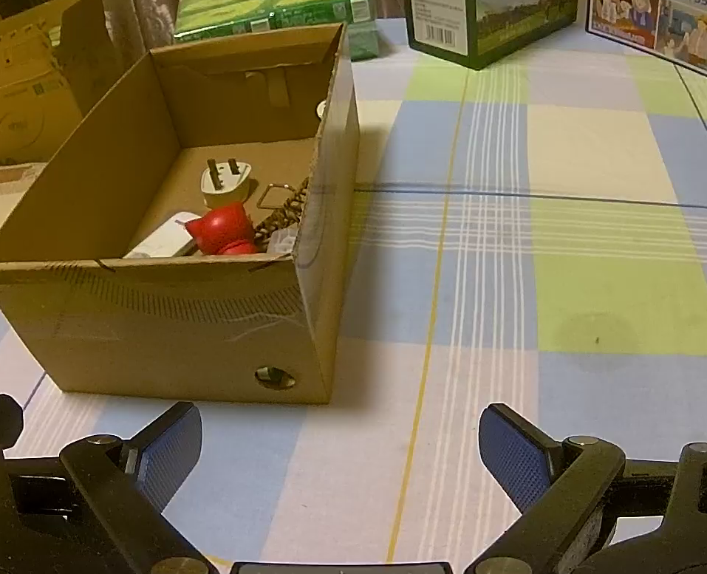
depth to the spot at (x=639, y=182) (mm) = 472
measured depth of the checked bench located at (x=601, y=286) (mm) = 391
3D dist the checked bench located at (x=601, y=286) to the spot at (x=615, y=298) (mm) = 16
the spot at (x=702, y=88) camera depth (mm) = 589
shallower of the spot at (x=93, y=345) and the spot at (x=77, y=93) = spot at (x=93, y=345)
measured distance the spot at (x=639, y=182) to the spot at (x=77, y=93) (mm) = 1203
